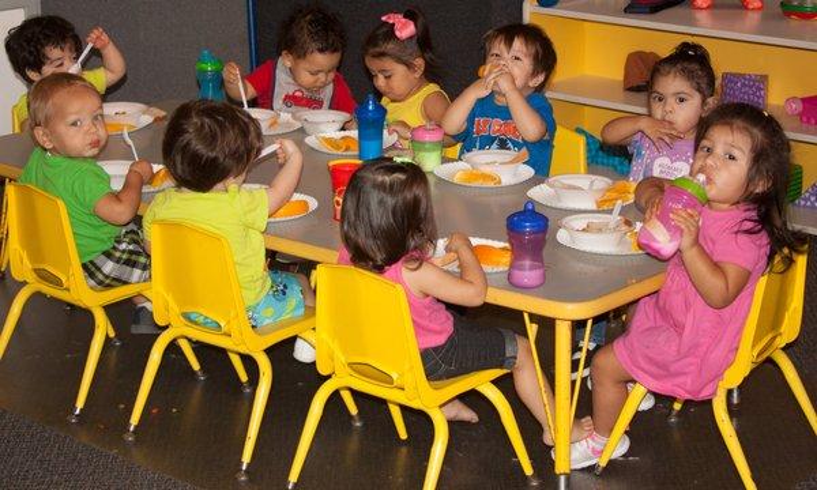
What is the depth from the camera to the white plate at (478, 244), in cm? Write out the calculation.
Edge pixels: (433, 253), (510, 257)
Real span parallel to the image plane ≈ 18.9 cm
Span in the image = √((510 - 433)² + (257 - 253)²) = 77 px
Focal length ≈ 1310 px
Depth = focal length × real span / span in the image = 1310 × 18.9 / 77 = 321.5 cm
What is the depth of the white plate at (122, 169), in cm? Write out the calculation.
Edge pixels: (98, 162), (172, 185)
Real span parallel to the image plane ≈ 23.6 cm
Span in the image = √((172 - 98)² + (185 - 162)²) = 77 px
Depth = focal length × real span / span in the image = 1310 × 23.6 / 77 = 401.5 cm
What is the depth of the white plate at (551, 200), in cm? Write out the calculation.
Edge pixels: (526, 195), (634, 191)
Real span parallel to the image plane ≈ 29.7 cm
Span in the image = √((634 - 526)² + (195 - 191)²) = 108 px
Depth = focal length × real span / span in the image = 1310 × 29.7 / 108 = 360.2 cm
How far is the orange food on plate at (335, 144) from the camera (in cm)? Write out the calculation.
Edge pixels: (320, 142), (357, 141)
Real span parallel to the image plane ≈ 11.9 cm
Span in the image = √((357 - 320)² + (142 - 141)²) = 37 px
Depth = focal length × real span / span in the image = 1310 × 11.9 / 37 = 421.3 cm
